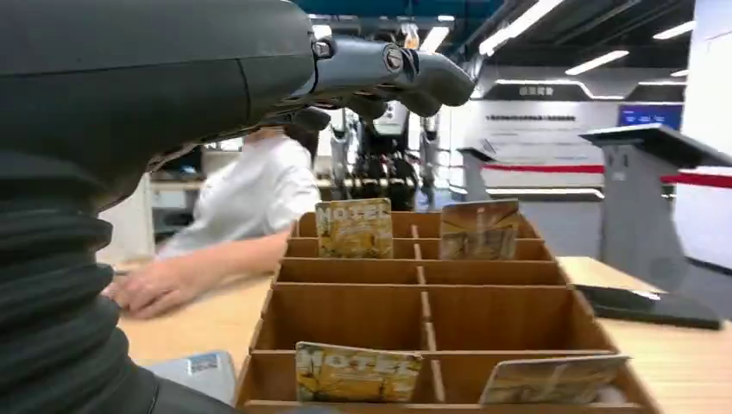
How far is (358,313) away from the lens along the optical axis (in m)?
0.246

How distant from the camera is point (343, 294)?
0.244 metres

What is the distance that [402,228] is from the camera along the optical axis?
1.028ft

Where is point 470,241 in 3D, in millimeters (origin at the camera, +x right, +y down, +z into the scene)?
(71, 24, 270)

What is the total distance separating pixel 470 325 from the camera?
9.88 inches

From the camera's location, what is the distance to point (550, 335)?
0.252 m

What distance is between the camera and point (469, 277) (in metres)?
0.267

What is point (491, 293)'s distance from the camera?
0.246 m

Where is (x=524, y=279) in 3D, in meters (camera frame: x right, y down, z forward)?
(0.110, 0.051, 0.267)

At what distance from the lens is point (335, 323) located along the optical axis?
247 mm

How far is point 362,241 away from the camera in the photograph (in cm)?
27.5

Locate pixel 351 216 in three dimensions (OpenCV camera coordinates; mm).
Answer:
(-15, 6, 272)
